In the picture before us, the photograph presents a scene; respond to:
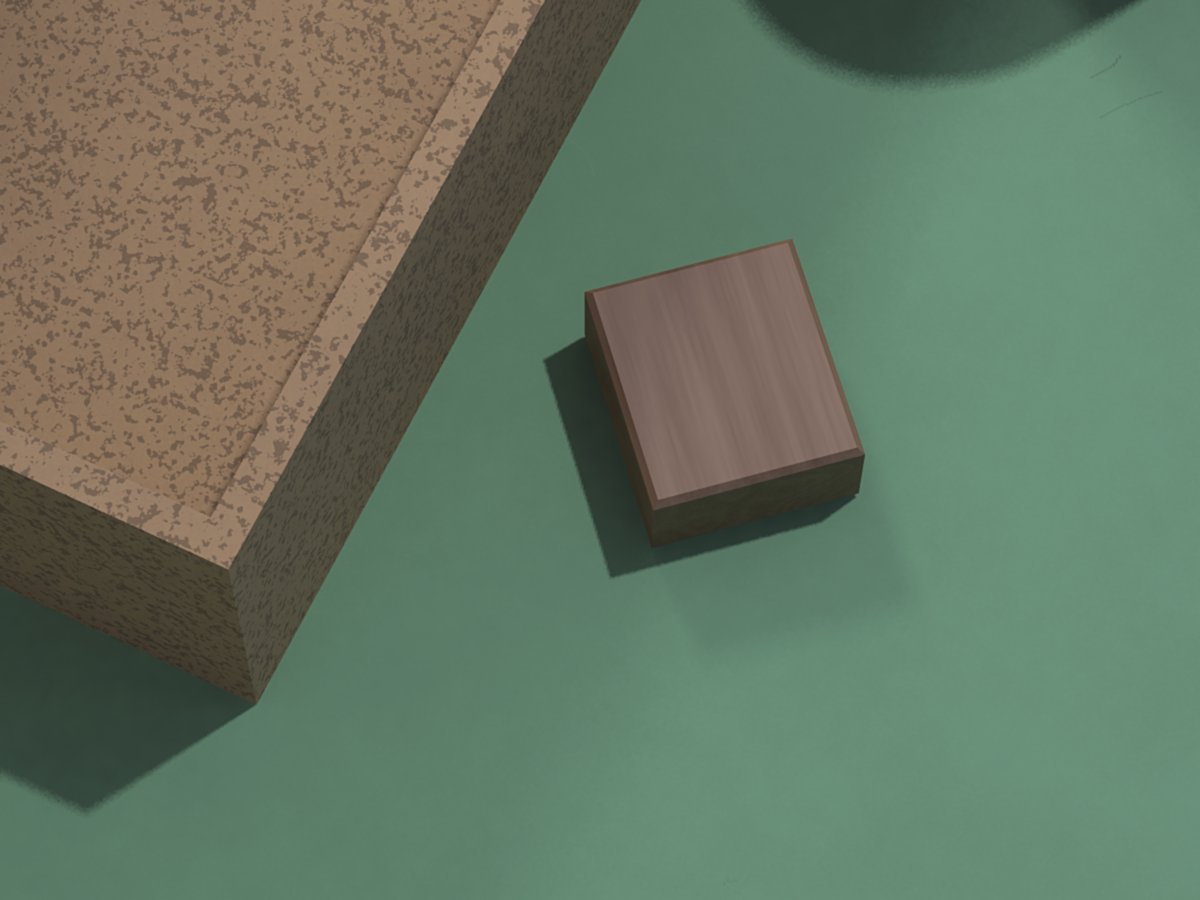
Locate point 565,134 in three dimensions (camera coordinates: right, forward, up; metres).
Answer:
(-0.007, 0.888, 0.067)

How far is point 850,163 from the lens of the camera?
0.888m

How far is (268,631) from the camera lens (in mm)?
822

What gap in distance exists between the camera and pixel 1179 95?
894 mm

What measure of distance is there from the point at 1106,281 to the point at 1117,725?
0.099 m

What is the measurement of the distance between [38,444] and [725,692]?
0.501 feet

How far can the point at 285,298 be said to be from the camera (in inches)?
34.30

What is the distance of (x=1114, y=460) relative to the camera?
2.825 ft

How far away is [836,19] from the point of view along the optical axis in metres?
0.901

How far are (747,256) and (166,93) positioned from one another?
0.134 meters

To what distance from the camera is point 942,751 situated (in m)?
0.836

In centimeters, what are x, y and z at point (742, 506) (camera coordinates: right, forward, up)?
(2.9, 84.4, -1.1)

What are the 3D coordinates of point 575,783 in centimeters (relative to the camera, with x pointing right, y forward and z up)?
(-0.5, 83.3, -6.7)

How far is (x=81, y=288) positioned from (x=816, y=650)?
0.565 ft

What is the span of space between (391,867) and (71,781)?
0.067 metres

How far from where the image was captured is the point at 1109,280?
0.877m

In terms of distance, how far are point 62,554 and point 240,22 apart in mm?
145

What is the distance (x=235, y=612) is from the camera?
0.791 m
